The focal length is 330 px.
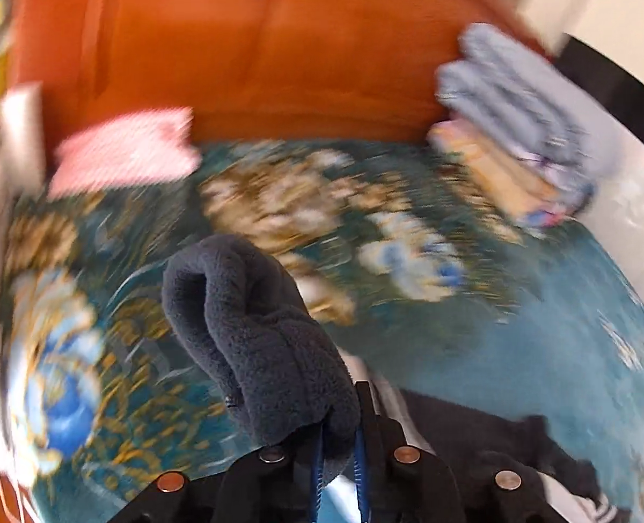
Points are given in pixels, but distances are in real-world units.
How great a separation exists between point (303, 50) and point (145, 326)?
0.543 m

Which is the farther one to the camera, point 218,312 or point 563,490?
point 563,490

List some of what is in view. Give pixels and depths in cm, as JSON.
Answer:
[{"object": "dark fleece sleeve cuff", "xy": [253, 338], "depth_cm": 8.7}]

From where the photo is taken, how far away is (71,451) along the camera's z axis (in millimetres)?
181

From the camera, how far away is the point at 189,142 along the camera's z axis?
1.811 ft

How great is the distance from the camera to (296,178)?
571 mm

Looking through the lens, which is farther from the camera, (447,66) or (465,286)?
(447,66)

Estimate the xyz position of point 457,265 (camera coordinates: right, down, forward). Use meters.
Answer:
(0.238, 0.004, 0.550)

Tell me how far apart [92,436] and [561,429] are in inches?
23.46

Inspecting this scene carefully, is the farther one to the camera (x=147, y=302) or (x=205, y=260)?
(x=147, y=302)

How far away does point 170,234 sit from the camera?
389mm

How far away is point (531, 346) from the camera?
18.38 inches

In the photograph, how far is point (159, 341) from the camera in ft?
0.948

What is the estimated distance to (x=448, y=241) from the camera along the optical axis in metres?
0.597

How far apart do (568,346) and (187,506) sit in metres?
0.695

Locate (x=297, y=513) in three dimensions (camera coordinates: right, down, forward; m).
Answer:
(-0.006, 0.054, 0.056)

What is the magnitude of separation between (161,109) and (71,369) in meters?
0.439

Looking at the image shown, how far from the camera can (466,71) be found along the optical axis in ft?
2.253
